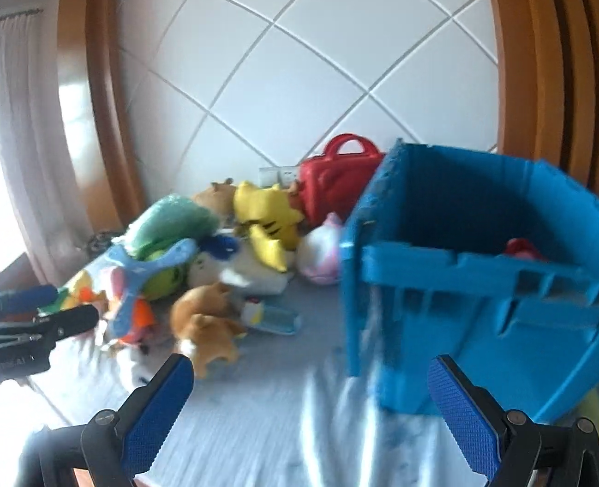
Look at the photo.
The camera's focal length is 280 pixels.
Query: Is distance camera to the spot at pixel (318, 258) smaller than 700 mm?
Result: yes
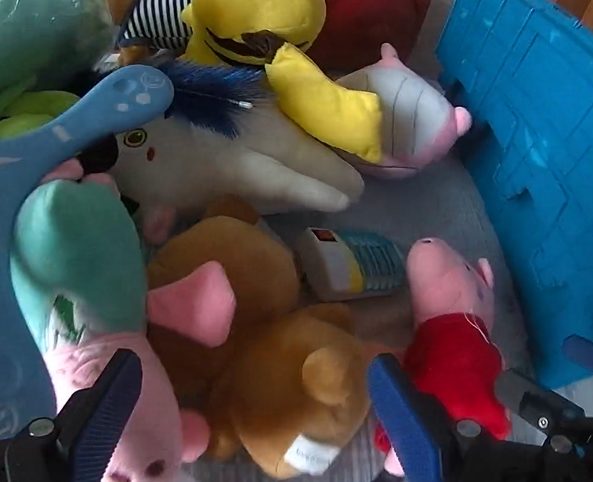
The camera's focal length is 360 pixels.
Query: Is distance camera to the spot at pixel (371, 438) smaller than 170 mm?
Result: no
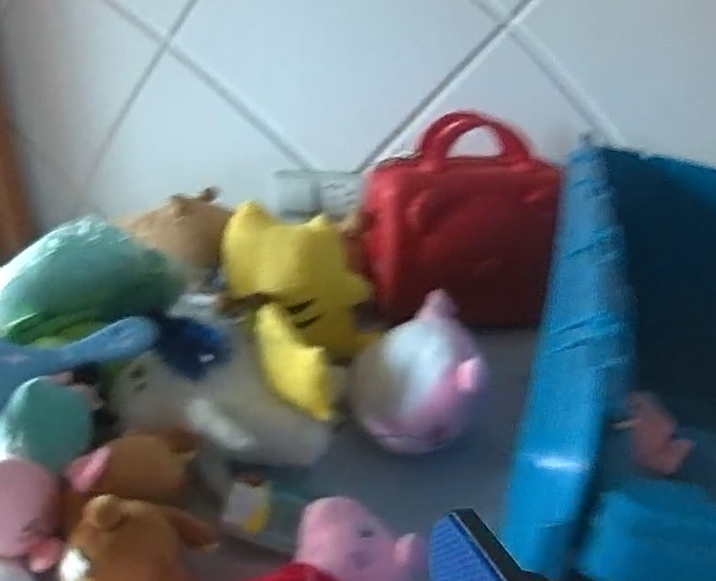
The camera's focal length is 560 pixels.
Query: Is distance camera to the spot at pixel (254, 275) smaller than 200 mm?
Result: no
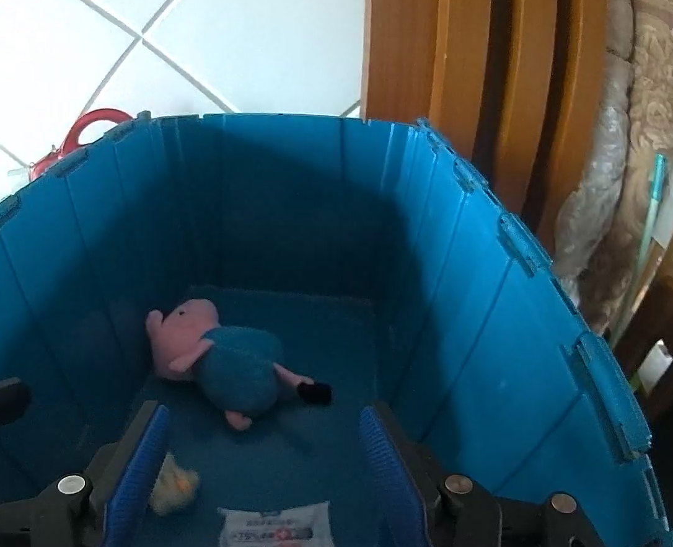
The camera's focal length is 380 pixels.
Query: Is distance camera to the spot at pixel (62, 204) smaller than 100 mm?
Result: no
